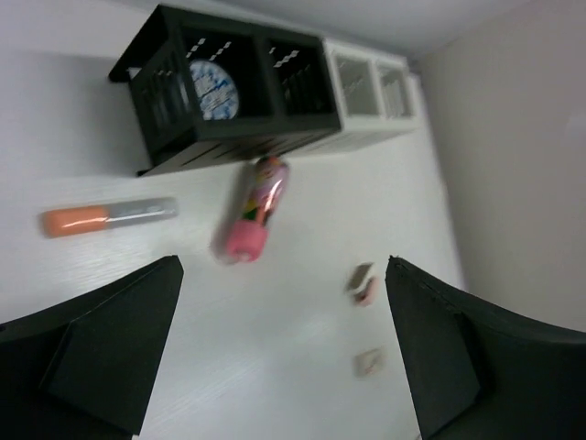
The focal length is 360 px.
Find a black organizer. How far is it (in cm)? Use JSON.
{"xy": [284, 110], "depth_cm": 34.4}
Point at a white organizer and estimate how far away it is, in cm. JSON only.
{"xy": [373, 87], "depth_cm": 46.6}
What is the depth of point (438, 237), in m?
0.807
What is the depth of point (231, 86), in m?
0.344
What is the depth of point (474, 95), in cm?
86.0
